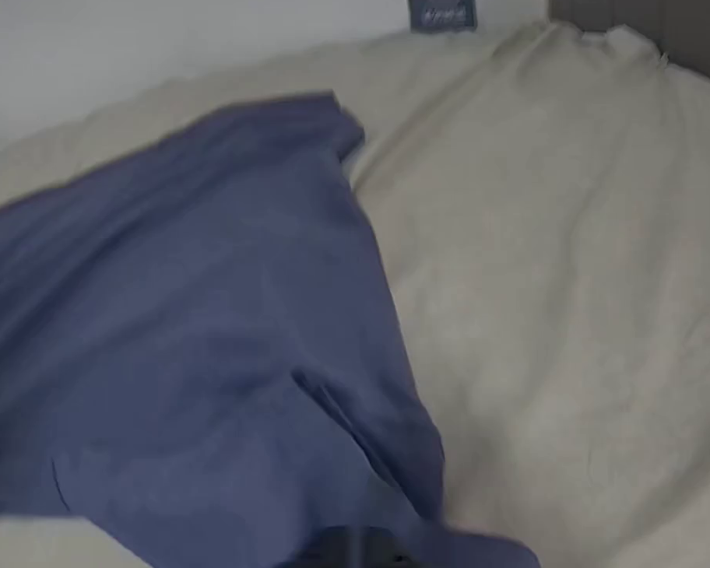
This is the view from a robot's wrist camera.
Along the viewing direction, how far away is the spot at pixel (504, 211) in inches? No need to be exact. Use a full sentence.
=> Looking through the camera, the spot at pixel (504, 211) is about 12 inches away.
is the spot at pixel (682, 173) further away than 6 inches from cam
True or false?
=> True.
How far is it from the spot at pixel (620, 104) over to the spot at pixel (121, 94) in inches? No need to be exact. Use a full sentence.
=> distance from the spot at pixel (620, 104) to the spot at pixel (121, 94) is roughly 46 inches
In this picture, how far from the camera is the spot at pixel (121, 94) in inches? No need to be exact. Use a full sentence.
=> The spot at pixel (121, 94) appears at a camera distance of 41 inches.
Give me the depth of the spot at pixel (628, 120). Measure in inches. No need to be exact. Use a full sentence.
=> The camera sees the spot at pixel (628, 120) at a depth of 16 inches.
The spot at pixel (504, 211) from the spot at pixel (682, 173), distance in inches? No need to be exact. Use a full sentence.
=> The 3D distance between the spot at pixel (504, 211) and the spot at pixel (682, 173) comes to 8 inches.
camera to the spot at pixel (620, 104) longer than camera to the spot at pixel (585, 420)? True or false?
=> True.
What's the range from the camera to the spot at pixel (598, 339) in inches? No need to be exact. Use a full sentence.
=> The camera depth at the spot at pixel (598, 339) is 9 inches.
